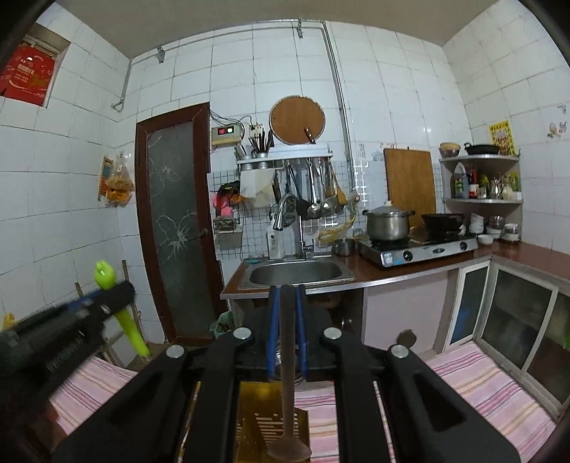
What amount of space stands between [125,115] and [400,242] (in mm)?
2254

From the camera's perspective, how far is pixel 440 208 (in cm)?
143.1

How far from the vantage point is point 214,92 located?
1.296 m

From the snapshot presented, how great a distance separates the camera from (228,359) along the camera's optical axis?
0.198ft

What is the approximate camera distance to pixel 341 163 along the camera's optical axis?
4.505 feet

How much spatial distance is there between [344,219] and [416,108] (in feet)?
3.754

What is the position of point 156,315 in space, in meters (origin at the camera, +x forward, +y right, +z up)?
(1.535, -1.093, -0.685)

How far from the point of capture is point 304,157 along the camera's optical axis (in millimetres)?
1314

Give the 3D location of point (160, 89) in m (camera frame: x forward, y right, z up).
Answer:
(1.271, -1.011, 1.163)

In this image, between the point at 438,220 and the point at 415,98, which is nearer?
the point at 438,220

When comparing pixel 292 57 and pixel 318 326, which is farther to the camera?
pixel 292 57

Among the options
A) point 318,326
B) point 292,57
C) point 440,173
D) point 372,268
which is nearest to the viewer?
point 318,326

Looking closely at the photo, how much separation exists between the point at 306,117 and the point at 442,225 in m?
1.109

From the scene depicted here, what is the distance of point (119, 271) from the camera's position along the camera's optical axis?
138.6 cm

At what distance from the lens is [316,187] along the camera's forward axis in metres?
1.327

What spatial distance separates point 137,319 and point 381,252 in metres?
1.902

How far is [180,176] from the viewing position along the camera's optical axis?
4.583 feet
